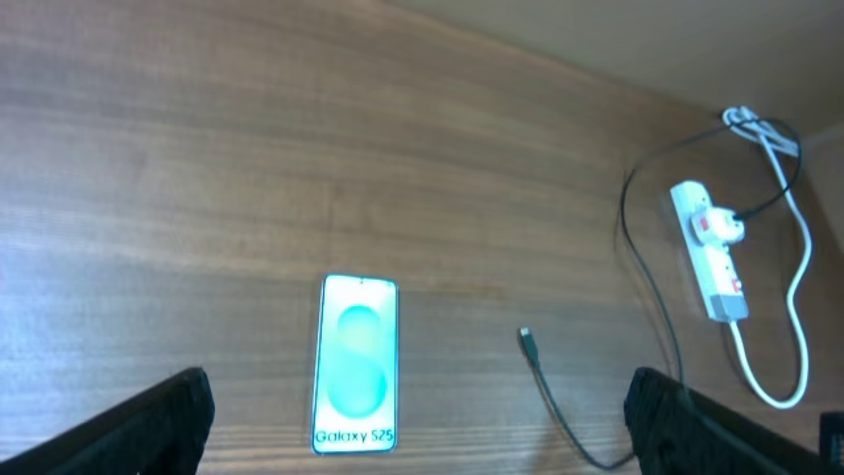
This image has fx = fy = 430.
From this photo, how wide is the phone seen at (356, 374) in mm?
70

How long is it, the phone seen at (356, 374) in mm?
144

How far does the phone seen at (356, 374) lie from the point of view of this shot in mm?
357

